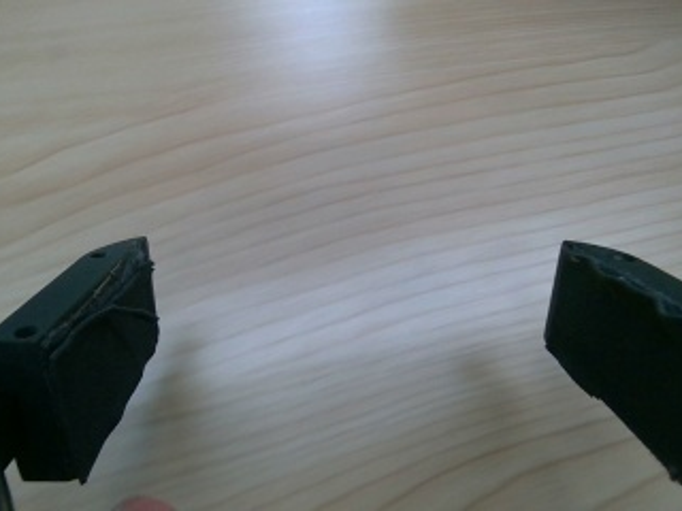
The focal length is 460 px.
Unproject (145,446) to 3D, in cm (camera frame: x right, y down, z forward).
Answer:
(-4.3, 4.2, 9.8)

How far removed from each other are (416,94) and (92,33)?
0.374ft

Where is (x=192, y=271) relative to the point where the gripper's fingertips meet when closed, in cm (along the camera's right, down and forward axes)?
(-3.9, -0.3, 0.4)

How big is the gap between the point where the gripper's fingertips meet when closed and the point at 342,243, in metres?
0.015

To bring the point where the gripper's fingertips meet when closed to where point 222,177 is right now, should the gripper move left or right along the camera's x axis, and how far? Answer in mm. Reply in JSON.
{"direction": "left", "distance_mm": 35}

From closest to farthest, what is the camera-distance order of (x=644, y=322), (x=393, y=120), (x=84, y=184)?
1. (x=644, y=322)
2. (x=84, y=184)
3. (x=393, y=120)

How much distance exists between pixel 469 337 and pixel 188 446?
0.071m

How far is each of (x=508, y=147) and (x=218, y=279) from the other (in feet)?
0.313

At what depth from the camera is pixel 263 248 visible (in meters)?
0.122

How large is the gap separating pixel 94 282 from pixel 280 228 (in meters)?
0.064

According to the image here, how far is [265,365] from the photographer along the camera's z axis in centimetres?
10.8

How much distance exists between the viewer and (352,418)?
0.105m

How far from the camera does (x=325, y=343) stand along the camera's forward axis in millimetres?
112

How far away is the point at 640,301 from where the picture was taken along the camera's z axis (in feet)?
0.225

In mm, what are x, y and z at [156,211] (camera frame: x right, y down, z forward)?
(-51, -12, 124)

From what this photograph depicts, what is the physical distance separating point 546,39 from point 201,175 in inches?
5.18

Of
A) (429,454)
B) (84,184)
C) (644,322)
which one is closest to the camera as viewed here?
(644,322)

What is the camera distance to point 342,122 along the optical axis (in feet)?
0.473

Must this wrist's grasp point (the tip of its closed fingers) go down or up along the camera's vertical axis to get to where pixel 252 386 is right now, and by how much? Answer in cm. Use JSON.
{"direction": "down", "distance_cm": 2.3}

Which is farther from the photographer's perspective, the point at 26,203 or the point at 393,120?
the point at 393,120

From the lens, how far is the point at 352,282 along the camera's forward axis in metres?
0.120

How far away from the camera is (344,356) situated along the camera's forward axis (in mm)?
111

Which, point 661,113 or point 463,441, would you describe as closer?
point 463,441

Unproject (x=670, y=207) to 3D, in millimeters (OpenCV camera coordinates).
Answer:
(94, -14, 140)

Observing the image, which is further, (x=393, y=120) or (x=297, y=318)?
(x=393, y=120)

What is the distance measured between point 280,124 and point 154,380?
8.3 centimetres

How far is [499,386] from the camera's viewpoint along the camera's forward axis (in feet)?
0.366
